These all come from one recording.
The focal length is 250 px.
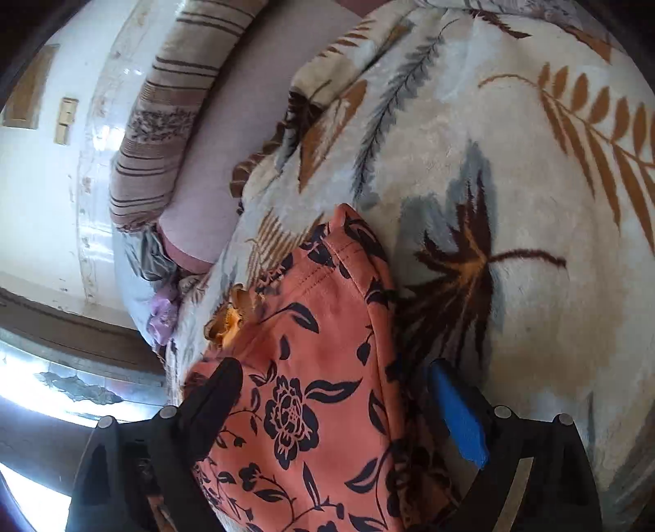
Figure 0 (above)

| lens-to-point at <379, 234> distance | 0.173 m. |
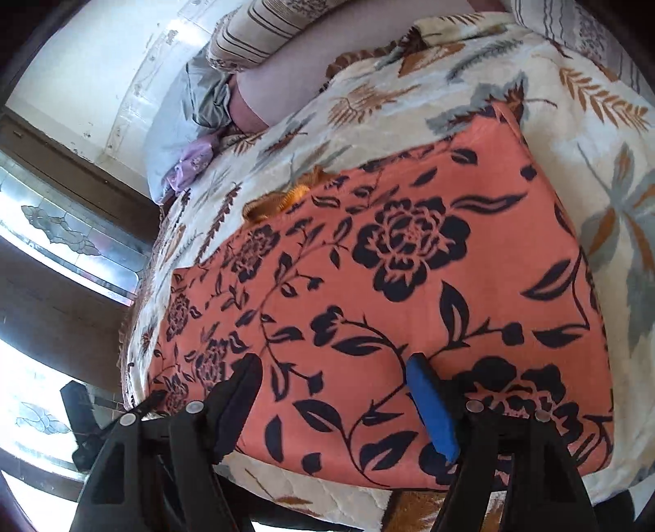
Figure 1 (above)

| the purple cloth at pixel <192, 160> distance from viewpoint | 0.591 m. |
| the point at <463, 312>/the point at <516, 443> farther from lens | The point at <463, 312>. |
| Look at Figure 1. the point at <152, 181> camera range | 0.791 m. |
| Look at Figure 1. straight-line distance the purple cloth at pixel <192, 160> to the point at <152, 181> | 0.403 m. |
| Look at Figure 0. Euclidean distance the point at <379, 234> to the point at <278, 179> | 0.239 m. |
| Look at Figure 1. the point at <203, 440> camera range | 0.062 m. |
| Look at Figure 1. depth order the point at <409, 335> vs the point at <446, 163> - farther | The point at <446, 163>. |
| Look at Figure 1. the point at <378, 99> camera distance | 0.299 m. |
